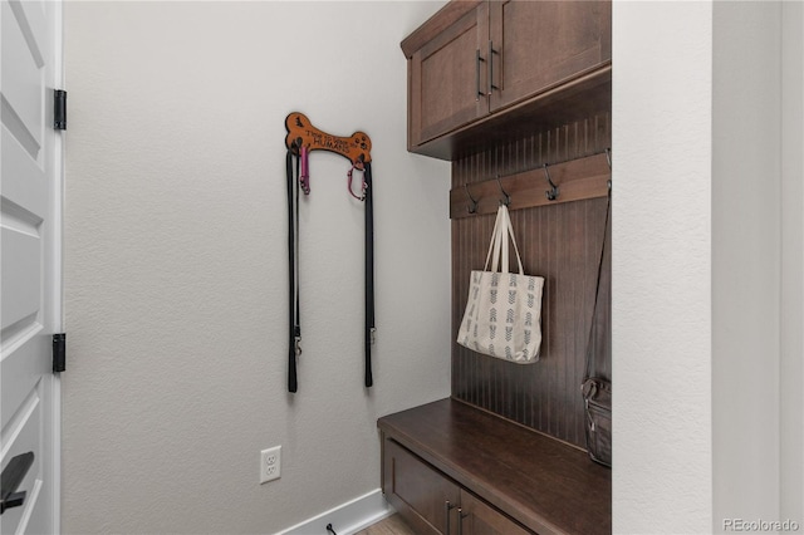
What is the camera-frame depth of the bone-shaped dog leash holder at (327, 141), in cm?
152.8
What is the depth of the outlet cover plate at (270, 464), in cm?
142.8
